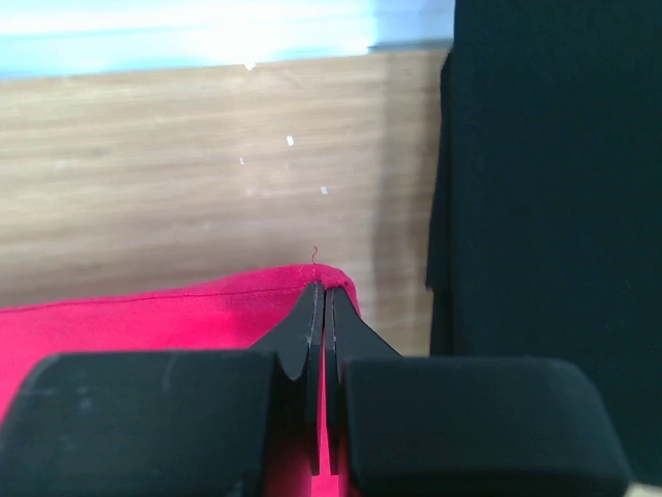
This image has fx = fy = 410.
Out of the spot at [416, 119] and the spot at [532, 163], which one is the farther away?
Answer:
Probably the spot at [416, 119].
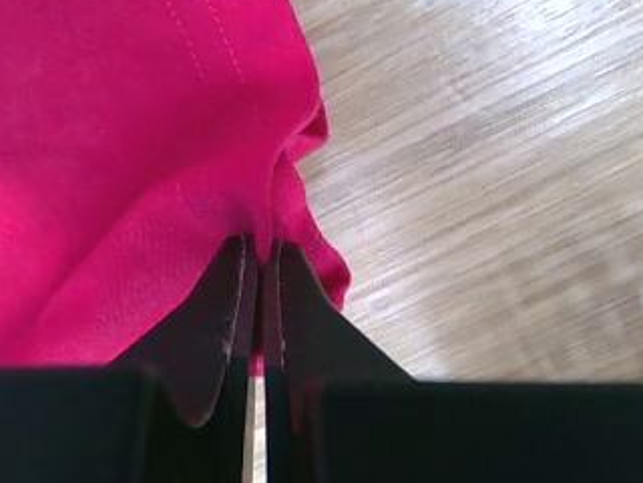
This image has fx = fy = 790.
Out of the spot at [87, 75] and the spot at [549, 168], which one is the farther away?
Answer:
Probably the spot at [549, 168].
